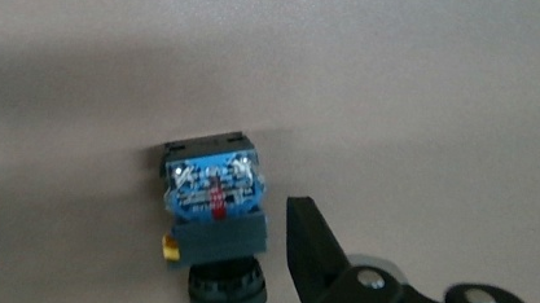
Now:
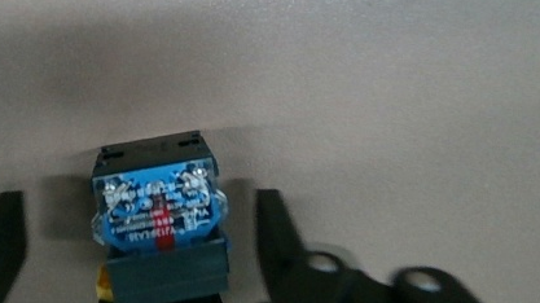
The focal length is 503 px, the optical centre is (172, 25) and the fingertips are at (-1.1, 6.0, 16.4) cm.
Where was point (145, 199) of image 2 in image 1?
[204, 180]
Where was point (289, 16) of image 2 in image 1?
[312, 42]
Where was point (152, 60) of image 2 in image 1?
[204, 75]
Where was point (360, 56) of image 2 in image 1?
[369, 74]
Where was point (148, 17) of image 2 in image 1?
[202, 42]
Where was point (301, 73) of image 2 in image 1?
[322, 87]
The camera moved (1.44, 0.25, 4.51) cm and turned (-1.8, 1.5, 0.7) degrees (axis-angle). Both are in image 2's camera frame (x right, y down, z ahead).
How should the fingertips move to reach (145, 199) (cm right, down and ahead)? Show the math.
Match in image 1: (204, 180)
Lens distortion: small
Without the rotation = (204, 180) rotated by (1.8, -1.5, -0.7) degrees = (192, 162)
Shift in x = 192 - 145 = 47 px
Pixels from centre = 192 - 172 = 20 px
Depth = (focal length * move right - pixels from centre * move ahead) / shift = (503 * 1.44 - 20 * 4.51) / 47 = (724.32 - 90.2) / 47 = 634.12 / 47 = 13.5 cm
Right of the camera = (x - centre x) * depth / focal length = (145 - 172) * 13.5 / 503 = -0.7 cm
Down from the camera = (y - centre y) * depth / focal length = (199 - 25) * 13.5 / 503 = 4.7 cm
Offset = (right, down, depth) - fingertips = (-0.7, 4.7, 13.5) - (-1.1, 6.0, 16.4) = (0.4, -1.3, -2.9) cm
Would the fingertips close on that exact spot? maybe
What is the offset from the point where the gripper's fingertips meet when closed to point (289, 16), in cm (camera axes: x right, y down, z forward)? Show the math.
Match in image 1: (312, 42)
Lens distortion: small
Without the rotation = (312, 42) rotated by (1.8, -1.5, -0.7) degrees = (298, 25)
Shift in x = 298 - 289 = 9 px, too small to triangulate
Depth by eye ≈ 15.8 cm
Right of the camera = (x - centre x) * depth / focal length = (289 - 172) * 15.8 / 503 = 3.7 cm
Down from the camera = (y - centre y) * depth / focal length = (16 - 25) * 15.8 / 503 = -0.3 cm
Offset = (right, down, depth) - fingertips = (3.7, -0.3, 15.8) - (-1.1, 6.0, 16.4) = (4.8, -6.3, -0.6) cm
Would the fingertips close on that exact spot? no
